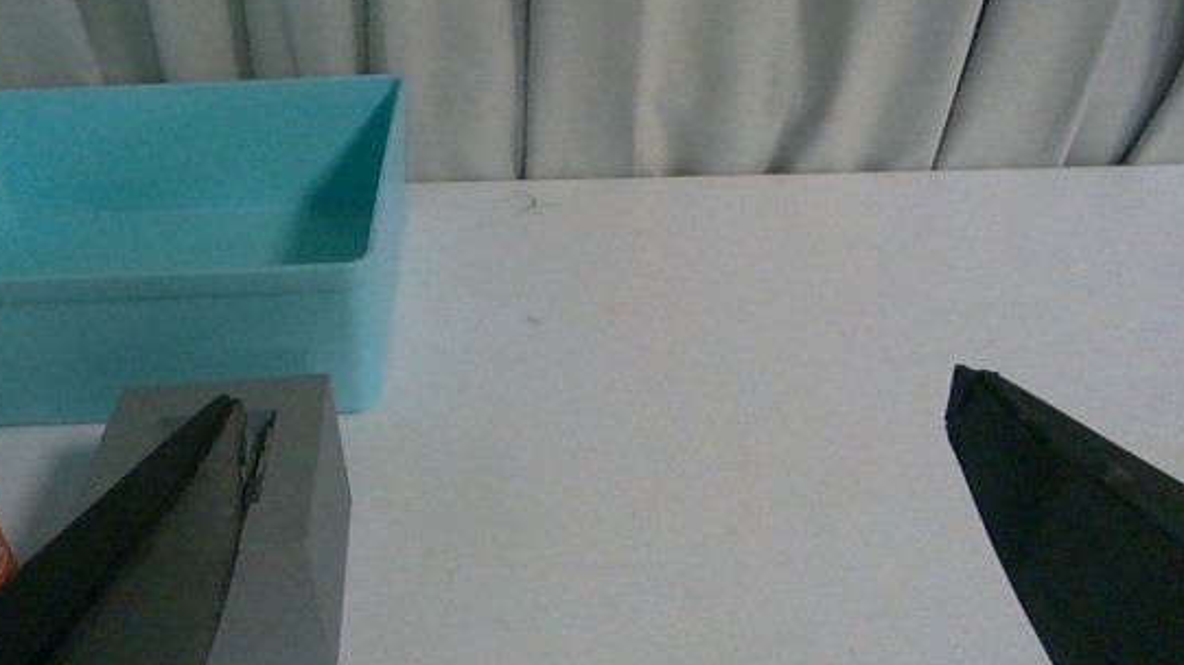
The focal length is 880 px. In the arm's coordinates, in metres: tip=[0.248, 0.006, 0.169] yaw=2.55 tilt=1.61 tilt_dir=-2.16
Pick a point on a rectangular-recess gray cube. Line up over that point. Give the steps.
Rectangular-recess gray cube: pixel (281, 622)
Going straight down, the gripper lands: below the picture
Offset right in the picture ≈ -0.095 m
Offset up in the picture ≈ 0.138 m
Picture right, in the arm's axes = (cos(yaw), sin(yaw)) = (cos(2.55), sin(2.55)) = (-0.830, 0.558)
Picture up, in the arm's axes = (-sin(yaw), cos(yaw)) = (-0.558, -0.830)
Move = offset right · picture right + offset up · picture up = -0.095 · (-0.830, 0.558) + 0.138 · (-0.558, -0.830) = (0.002, -0.168) m
New position = tip + move = (0.248, 0.006) + (0.002, -0.168) = (0.250, -0.162) m
Length of the move = √(0.002² + (-0.168)²) = 0.168 m
Lined up before moving (within 0.02 m)? 0.168 ≥ 0.02, so no
